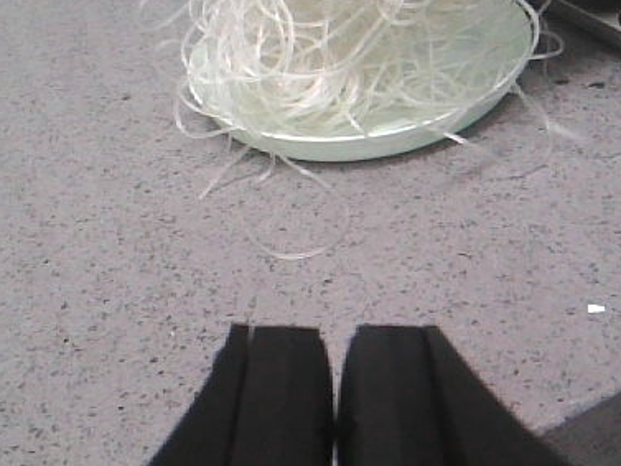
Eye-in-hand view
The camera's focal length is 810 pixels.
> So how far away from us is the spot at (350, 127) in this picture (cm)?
Approximately 37.4 cm.
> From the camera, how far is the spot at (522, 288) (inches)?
Approximately 12.0 in.
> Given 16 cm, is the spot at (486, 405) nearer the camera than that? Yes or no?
yes
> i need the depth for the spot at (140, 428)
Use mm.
285 mm or so.
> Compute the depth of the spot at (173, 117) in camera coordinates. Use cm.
Approximately 44.1 cm.
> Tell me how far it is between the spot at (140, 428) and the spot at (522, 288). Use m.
Best guess: 0.148 m.
